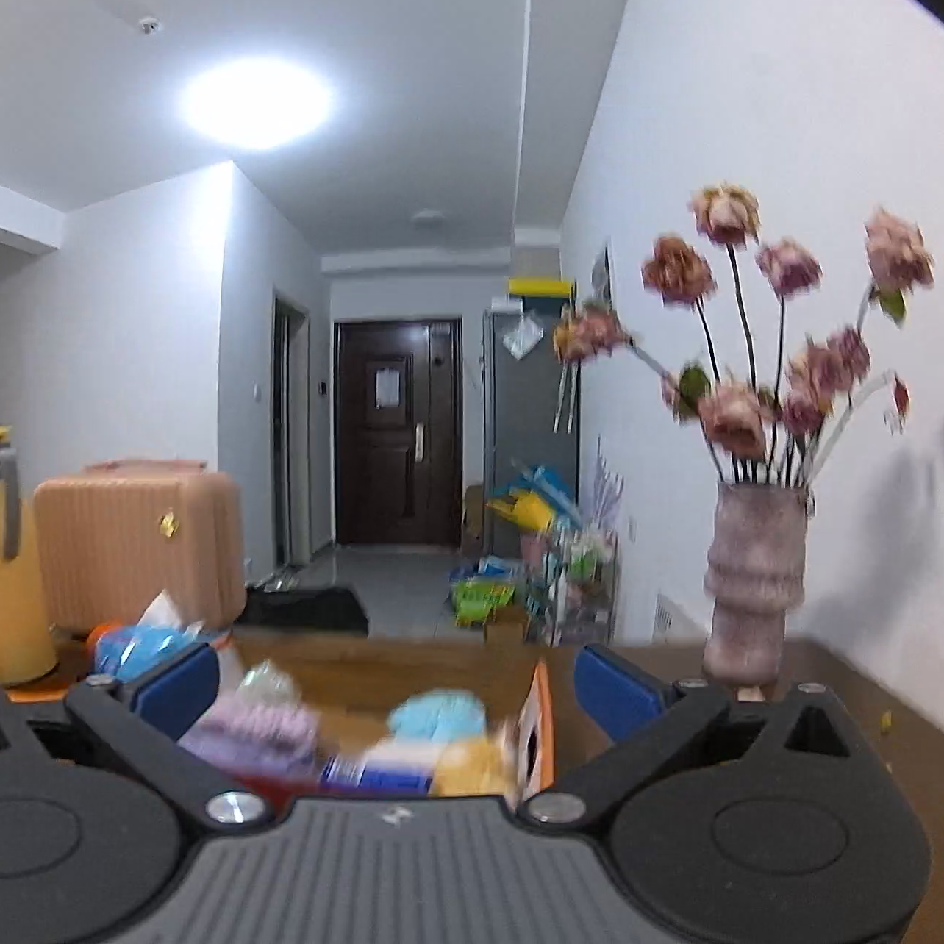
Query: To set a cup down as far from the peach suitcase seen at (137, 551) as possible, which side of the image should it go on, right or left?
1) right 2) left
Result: 1
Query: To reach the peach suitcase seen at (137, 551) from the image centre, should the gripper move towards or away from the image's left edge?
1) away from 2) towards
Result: 2
